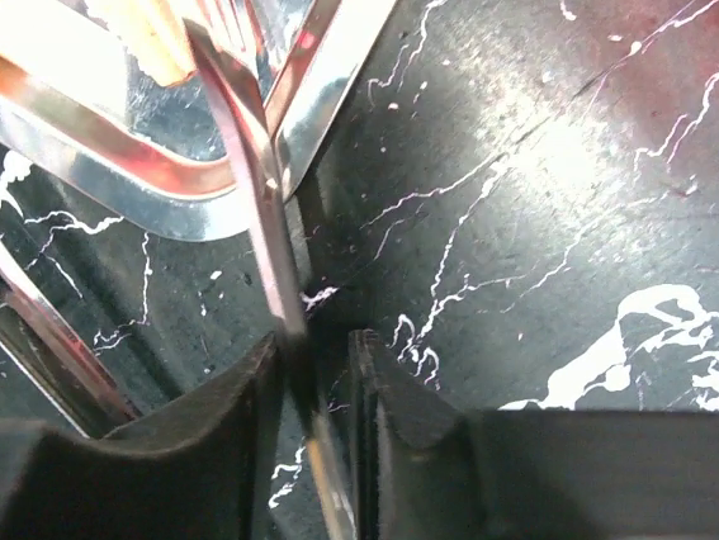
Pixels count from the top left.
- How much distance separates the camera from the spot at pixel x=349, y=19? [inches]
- approx. 4.8 inches
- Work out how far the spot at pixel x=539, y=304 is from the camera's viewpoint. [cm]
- approx. 14.3 centimeters
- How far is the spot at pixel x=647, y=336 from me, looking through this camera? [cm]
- approx. 14.2 centimeters
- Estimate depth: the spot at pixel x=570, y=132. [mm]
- approx. 129 millimeters
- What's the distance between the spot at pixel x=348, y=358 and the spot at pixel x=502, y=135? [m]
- approx. 0.078 meters
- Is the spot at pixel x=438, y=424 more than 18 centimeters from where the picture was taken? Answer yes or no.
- no
